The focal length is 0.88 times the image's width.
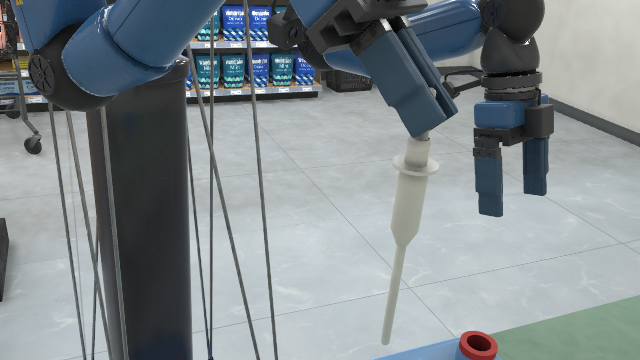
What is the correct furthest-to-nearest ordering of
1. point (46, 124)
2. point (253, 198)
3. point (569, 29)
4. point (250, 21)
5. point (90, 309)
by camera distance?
point (569, 29) → point (250, 21) → point (46, 124) → point (253, 198) → point (90, 309)

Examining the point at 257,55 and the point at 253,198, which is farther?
the point at 257,55

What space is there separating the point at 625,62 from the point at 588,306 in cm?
257.7

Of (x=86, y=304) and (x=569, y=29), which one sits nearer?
(x=86, y=304)

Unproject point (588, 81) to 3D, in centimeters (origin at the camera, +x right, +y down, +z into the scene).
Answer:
(210.0, -77.0, 442.7)

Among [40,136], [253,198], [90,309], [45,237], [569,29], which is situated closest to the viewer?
[90,309]

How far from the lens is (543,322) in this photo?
941 millimetres

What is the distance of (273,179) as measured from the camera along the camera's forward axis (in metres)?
3.115

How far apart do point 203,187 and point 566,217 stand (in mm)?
1904

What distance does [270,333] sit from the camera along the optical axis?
196.9 centimetres

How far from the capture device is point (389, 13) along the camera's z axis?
0.403m

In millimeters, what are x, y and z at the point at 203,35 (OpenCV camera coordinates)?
(-818, -1015, 3976)

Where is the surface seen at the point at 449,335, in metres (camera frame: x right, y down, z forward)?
(0.465, 0.558, 2.030)

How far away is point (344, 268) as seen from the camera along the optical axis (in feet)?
7.778

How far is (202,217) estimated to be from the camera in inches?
105.26

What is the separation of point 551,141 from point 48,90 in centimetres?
396.0

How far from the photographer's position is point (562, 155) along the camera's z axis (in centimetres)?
379.5

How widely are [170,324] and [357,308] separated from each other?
109.9 centimetres

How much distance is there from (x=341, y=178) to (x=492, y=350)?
264.3 centimetres

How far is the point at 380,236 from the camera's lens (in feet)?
8.645

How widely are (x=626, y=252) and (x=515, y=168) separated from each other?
976mm

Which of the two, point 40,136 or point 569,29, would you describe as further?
point 569,29

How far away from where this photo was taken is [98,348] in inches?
72.52
